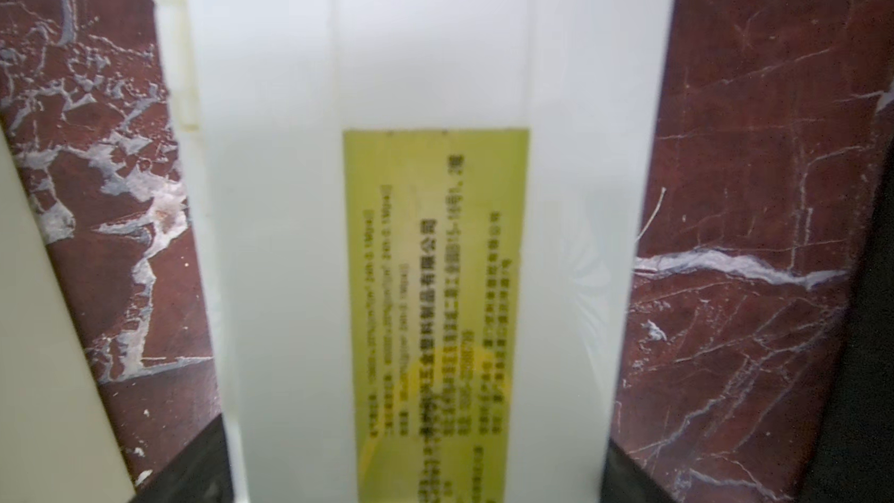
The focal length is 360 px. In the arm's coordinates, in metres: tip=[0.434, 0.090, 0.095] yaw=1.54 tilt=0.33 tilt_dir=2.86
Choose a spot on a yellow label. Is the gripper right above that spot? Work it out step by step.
Yellow label: at (434, 185)
Spot straight below the gripper: (401, 429)
Gap right in the picture ≈ 0.003 m
Gap up in the picture ≈ 0.061 m
Picture right, in the arm's axes = (cos(yaw), sin(yaw)) = (cos(1.54), sin(1.54)) = (0.031, 1.000)
Picture up, in the arm's axes = (-sin(yaw), cos(yaw)) = (-1.000, 0.031)
Move = gap right · picture right + gap up · picture up = 0.003 · (0.031, 1.000) + 0.061 · (-1.000, 0.031) = (-0.061, 0.005) m
Target = tip + move = (0.434, 0.090) + (-0.061, 0.005) = (0.373, 0.095) m
Distance to move = √((-0.061)² + 0.005²) = 0.061 m
Lined up (within 0.02 m)? 0.061 ≥ 0.02, so no
